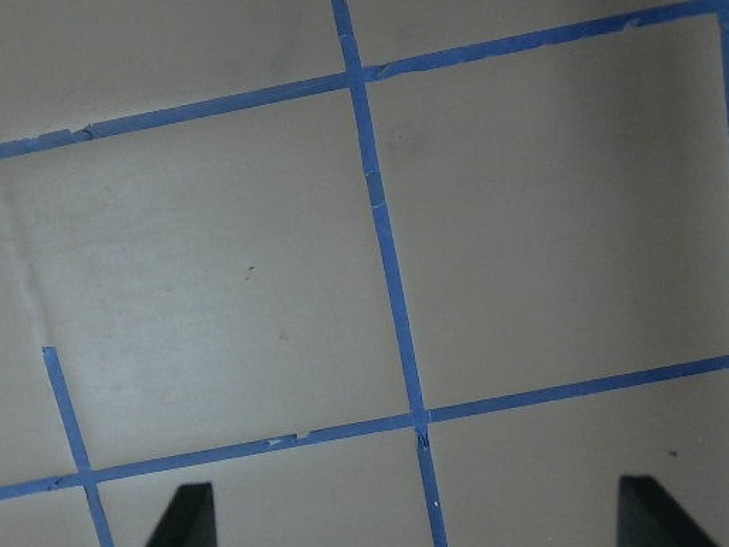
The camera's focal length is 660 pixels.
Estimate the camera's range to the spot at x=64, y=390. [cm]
It's roughly 46.9 cm from the lens.
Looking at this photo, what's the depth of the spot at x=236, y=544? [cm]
The camera is 49.7 cm from the spot at x=236, y=544.
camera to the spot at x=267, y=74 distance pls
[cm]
Somewhere near 41.9 cm.
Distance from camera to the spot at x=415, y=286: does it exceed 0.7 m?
No.
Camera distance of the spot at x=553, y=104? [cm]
It's about 42.2 cm away.
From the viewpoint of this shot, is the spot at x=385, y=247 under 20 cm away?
No.
